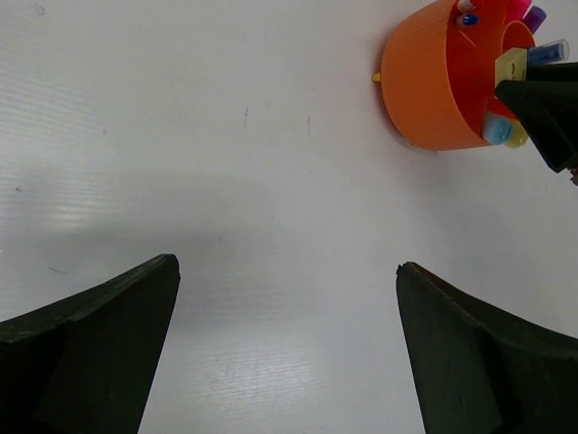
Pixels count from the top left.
The segment joining point (x=232, y=308) and the pot at (x=429, y=74) has a length of 26.2 centimeters.
The segment joining point (x=169, y=71) and point (x=14, y=136) has a length of 11.3 centimeters.
The segment joining point (x=422, y=185) and point (x=60, y=145) has a length of 36.0 centimeters.
The segment joining point (x=263, y=340) and point (x=306, y=221) has a length of 11.3 centimeters.
The camera is separated from point (x=263, y=340) by 35.4 centimeters.
